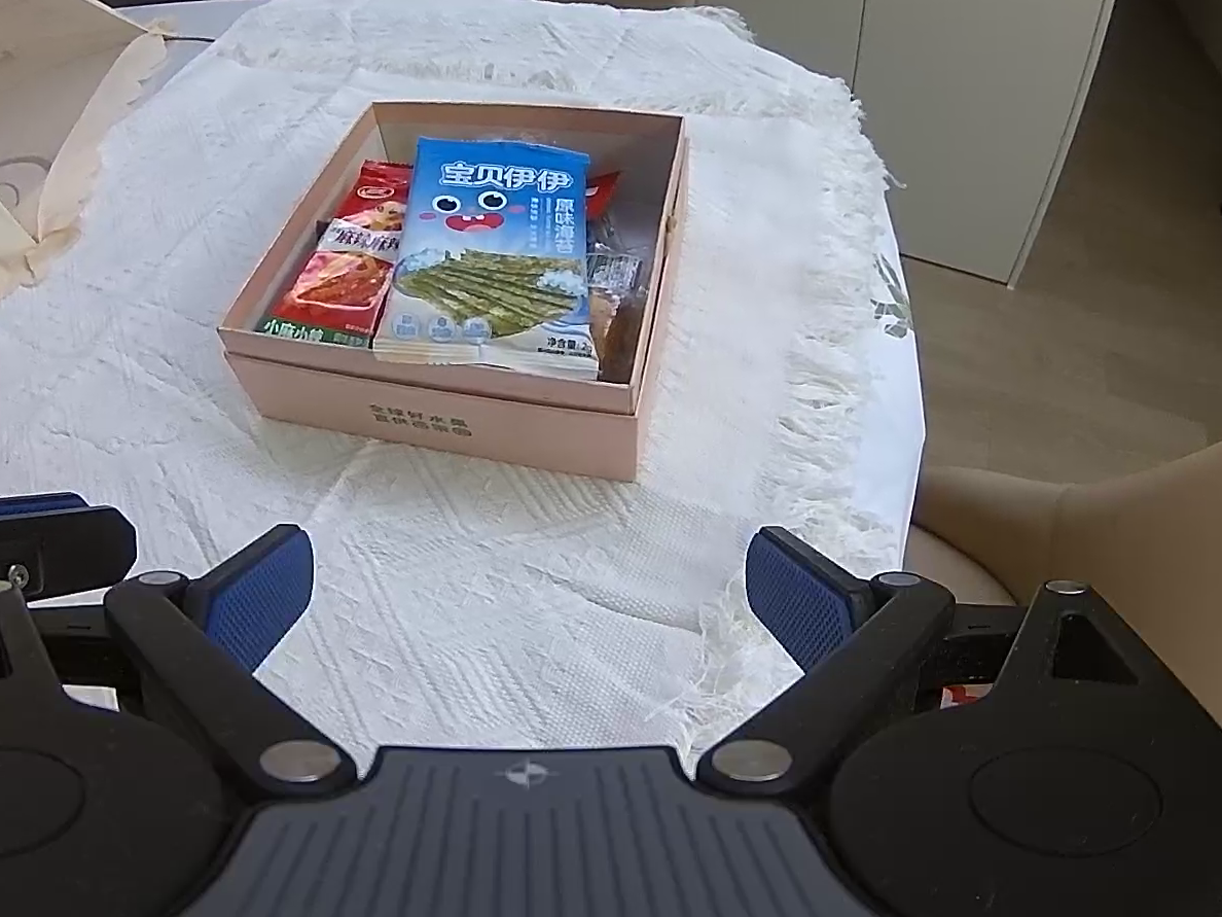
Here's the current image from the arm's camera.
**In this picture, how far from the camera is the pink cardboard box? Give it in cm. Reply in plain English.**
Somewhere near 32.3 cm.

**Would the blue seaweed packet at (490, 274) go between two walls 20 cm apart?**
Yep.

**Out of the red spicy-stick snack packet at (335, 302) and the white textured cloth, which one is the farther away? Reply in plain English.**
It would be the red spicy-stick snack packet.

